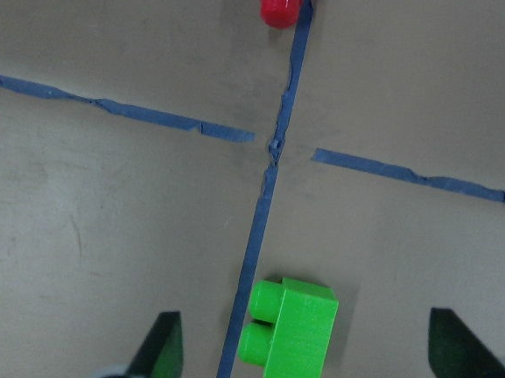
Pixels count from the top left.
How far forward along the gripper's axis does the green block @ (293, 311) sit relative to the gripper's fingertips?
107mm.
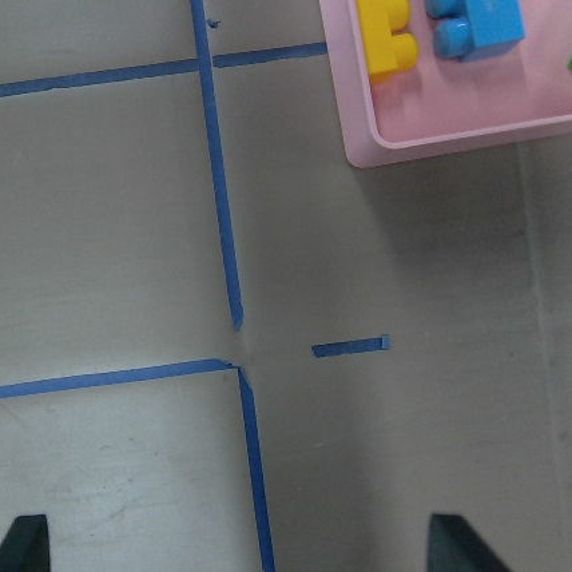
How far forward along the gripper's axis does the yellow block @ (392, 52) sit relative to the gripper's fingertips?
323mm.
